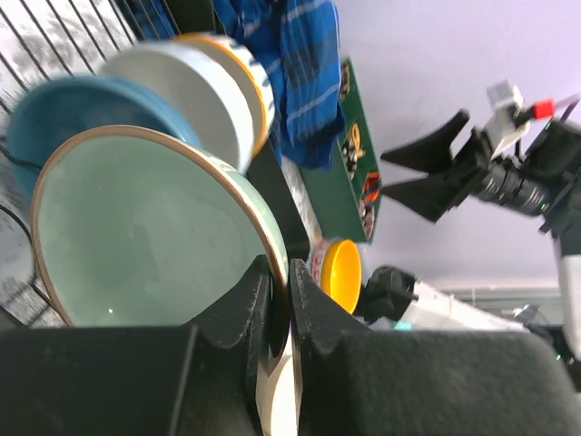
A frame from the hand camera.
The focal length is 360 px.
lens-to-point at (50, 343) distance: 3.3cm
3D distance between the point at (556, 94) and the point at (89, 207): 77.2cm
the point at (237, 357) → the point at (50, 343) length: 2.7cm
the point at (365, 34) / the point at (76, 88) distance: 62.2cm
